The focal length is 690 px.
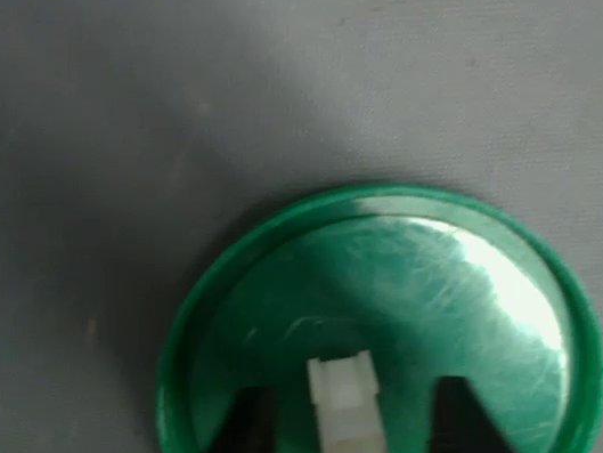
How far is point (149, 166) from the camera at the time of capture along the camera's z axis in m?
0.134

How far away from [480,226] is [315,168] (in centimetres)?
3.5

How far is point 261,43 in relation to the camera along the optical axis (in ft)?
0.422

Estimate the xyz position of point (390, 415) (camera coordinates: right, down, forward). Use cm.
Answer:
(1.9, 4.1, 14.9)

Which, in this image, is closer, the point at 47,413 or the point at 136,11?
the point at 136,11

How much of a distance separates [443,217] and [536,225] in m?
0.020

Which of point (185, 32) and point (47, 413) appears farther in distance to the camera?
point (47, 413)

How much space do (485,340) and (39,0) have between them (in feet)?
0.351

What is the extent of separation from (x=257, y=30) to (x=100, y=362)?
7.4 cm

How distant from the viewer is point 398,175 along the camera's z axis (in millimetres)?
136

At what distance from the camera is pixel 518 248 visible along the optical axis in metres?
0.138

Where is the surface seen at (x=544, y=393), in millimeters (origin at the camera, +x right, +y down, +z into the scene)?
(52, 35, 146)

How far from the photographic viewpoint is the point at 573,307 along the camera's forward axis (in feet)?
0.463

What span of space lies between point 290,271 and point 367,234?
1.7 cm

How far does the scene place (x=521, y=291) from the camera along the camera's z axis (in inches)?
5.52

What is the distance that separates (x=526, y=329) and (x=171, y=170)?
79 millimetres

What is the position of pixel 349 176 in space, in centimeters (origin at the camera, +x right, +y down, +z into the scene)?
(0.9, -1.0, 13.6)

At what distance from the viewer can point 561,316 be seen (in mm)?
142

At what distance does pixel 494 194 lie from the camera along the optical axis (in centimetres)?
13.8

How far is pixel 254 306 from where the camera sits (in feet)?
0.462
